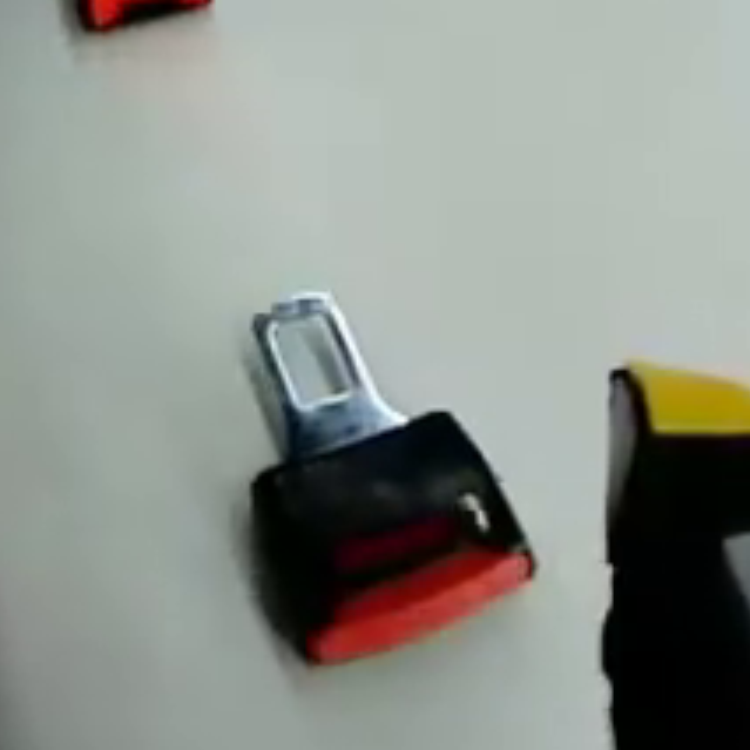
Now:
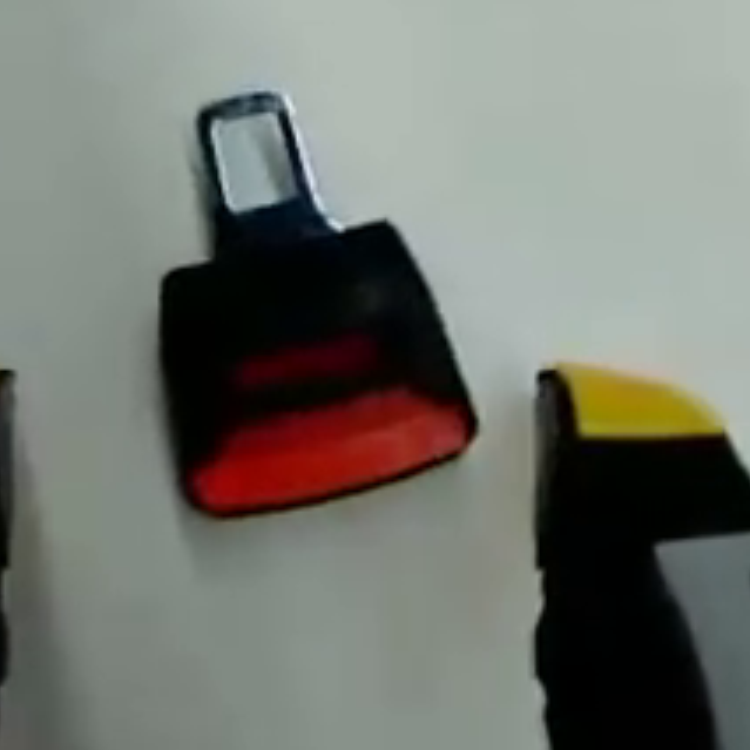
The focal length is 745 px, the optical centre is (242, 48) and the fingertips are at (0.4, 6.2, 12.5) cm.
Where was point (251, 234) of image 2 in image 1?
[320, 428]
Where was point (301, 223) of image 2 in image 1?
[363, 416]
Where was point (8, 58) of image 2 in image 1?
[34, 251]
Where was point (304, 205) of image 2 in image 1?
[363, 400]
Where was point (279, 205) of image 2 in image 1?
[341, 401]
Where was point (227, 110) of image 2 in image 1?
[278, 315]
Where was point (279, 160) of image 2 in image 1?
[334, 359]
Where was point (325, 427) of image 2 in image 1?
[411, 589]
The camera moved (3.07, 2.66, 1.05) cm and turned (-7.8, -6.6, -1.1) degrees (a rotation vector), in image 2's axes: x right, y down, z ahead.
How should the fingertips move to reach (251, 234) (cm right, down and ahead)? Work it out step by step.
In image 1: (320, 428)
Lens distortion: large, but it has little effect on this depth
Corrected for the turn = (320, 428) rotated by (7.8, 6.6, 1.1) degrees = (395, 315)
Disparity in x = 395 − 251 = 144 px
Pixels from centre = 395 − 242 = 153 px
Depth = (focal length × move right − pixels from centre × move ahead) / disparity = (745 × 3.07 − 153 × 1.05) / 144 = (2287.15 − 160.65) / 144 = 2126.5 / 144 = 14.8 cm
Right of the camera = (x − centre x) × depth / focal length = (251 − 242) × 14.8 / 745 = 0.2 cm
Down from the camera = (y − centre y) × depth / focal length = (234 − 48) × 14.8 / 745 = 3.7 cm
From the fingertips = (right, down, depth) − fingertips = (0.2, 3.7, 14.8) − (0.4, 6.2, 12.5) = (-0.2, -2.5, 2.3) cm
If I closed now, would that point be between the fingertips? no
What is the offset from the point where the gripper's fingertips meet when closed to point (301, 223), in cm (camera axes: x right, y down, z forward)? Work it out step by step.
In image 1: (363, 416)
Lens distortion: too large to triangulate
Depth ≈ 13.9 cm
Right of the camera = (x − centre x) × depth / focal length = (301 − 242) × 13.9 / 745 = 1.1 cm
Down from the camera = (y − centre y) × depth / focal length = (223 − 48) × 13.9 / 745 = 3.3 cm
From the fingertips = (right, down, depth) − fingertips = (1.1, 3.3, 13.9) − (0.4, 6.2, 12.5) = (0.7, -2.9, 1.4) cm
If I closed now, would that point be between the fingertips? no
